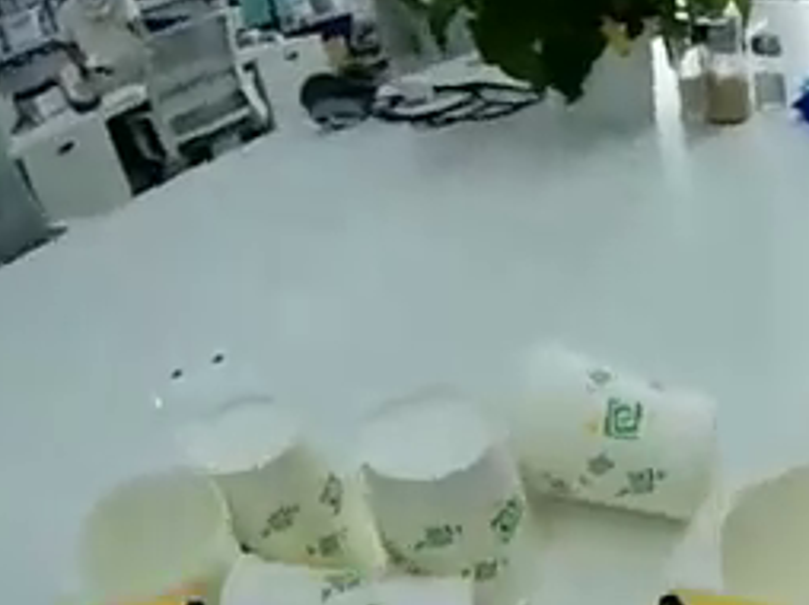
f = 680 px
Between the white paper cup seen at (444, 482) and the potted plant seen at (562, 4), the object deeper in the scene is the potted plant.
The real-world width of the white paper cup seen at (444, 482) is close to 5 centimeters.
